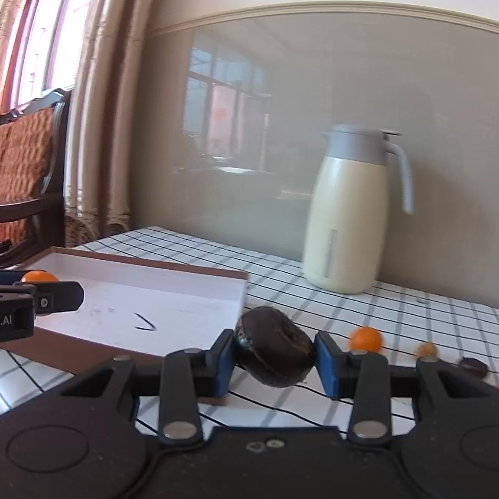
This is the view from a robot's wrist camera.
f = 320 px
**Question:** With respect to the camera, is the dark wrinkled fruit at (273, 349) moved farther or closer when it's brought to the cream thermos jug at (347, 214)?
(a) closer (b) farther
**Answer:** (b)

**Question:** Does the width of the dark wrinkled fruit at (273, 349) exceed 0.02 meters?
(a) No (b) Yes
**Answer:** (b)

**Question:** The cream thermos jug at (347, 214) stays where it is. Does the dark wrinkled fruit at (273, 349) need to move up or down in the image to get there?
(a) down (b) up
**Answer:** (b)

